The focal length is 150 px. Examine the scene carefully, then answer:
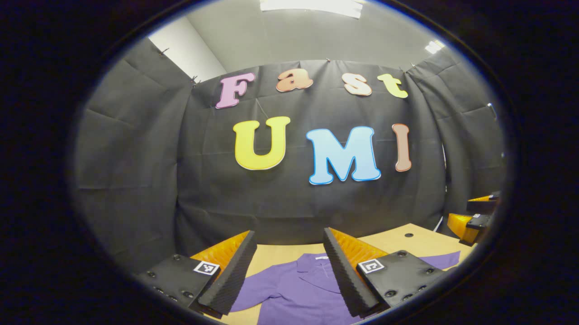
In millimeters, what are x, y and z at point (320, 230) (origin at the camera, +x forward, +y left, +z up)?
(734, -173, -418)

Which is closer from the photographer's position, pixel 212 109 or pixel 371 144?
pixel 371 144

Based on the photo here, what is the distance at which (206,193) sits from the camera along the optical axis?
85.3cm

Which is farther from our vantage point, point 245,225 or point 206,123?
point 206,123

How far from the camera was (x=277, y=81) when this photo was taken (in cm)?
91.6

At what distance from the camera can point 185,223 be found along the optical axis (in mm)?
849

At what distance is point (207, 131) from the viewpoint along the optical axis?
927mm

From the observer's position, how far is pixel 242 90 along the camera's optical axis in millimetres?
948

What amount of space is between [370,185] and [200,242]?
4.194ft

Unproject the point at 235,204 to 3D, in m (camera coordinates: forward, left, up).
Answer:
(0.816, 0.329, -0.269)

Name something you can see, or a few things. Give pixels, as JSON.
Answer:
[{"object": "table", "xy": [407, 243]}, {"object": "purple garment", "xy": [289, 294]}]

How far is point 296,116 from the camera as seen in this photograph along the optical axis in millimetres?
853

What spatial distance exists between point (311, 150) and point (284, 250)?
66.2 centimetres

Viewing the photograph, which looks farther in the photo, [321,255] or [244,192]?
[244,192]

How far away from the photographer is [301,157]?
80.3cm

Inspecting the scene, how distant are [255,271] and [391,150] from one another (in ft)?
3.374

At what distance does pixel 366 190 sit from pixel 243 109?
99.4 cm

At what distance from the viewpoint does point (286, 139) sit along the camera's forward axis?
33.02 inches
